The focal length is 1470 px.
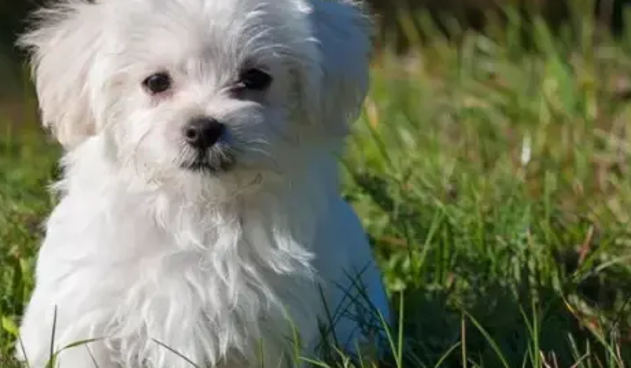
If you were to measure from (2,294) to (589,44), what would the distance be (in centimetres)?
305

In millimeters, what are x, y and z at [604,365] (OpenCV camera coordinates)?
(764, 481, 3950)

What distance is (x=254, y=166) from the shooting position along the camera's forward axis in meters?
3.37

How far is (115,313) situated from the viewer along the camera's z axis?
11.1 feet

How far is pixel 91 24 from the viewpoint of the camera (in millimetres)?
3531

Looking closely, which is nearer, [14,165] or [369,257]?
[369,257]

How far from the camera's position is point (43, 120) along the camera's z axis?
3656mm

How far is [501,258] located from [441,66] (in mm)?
2448

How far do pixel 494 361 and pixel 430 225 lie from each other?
2.48 ft

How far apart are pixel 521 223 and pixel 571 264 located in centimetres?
22

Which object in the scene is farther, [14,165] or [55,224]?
[14,165]

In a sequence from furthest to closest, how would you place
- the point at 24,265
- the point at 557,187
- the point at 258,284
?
the point at 557,187 > the point at 24,265 > the point at 258,284

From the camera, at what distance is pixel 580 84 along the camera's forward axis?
570 cm

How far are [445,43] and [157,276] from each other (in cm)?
355

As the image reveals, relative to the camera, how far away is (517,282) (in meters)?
4.18

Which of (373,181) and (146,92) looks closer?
(146,92)

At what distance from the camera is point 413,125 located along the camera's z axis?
221 inches

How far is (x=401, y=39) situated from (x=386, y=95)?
3.65 meters

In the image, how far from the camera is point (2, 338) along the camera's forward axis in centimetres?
380

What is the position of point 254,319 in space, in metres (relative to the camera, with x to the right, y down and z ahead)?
(-0.14, 0.31, 3.41)

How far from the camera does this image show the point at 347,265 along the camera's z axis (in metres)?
3.61

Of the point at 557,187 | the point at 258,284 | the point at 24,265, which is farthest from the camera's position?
the point at 557,187

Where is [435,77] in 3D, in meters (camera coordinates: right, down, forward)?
(0.53, -0.47, 6.54)
